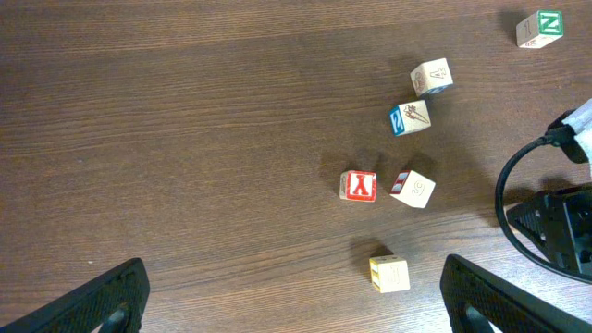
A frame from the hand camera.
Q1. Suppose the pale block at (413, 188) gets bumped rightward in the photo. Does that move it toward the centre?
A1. no

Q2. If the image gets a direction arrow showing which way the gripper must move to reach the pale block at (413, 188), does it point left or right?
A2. right

